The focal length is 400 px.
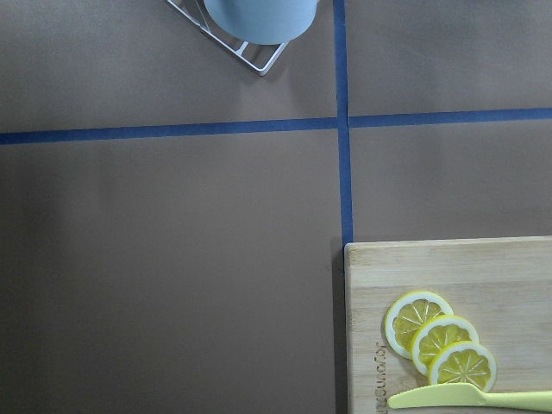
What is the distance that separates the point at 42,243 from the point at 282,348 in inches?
9.23

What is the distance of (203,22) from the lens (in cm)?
34.4

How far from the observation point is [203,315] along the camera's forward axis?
35.9cm

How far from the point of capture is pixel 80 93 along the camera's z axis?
13.95 inches

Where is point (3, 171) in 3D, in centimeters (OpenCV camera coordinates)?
(-24.4, -3.4, 35.7)

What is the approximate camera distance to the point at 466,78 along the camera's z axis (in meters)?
0.350

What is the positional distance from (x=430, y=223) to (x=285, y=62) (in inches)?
7.51

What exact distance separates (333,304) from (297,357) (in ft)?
0.189

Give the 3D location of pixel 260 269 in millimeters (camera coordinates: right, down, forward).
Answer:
(-14, 54, 357)

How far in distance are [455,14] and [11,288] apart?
1.520ft

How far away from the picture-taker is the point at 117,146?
1.166 ft

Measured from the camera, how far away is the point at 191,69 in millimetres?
353

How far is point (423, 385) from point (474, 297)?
0.088 metres

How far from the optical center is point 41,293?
0.360m

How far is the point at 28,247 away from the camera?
0.359m

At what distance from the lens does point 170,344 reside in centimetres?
36.0

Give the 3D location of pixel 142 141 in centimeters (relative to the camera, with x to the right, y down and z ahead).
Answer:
(-11.8, -6.0, 35.5)

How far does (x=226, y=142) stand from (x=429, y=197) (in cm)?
18.6
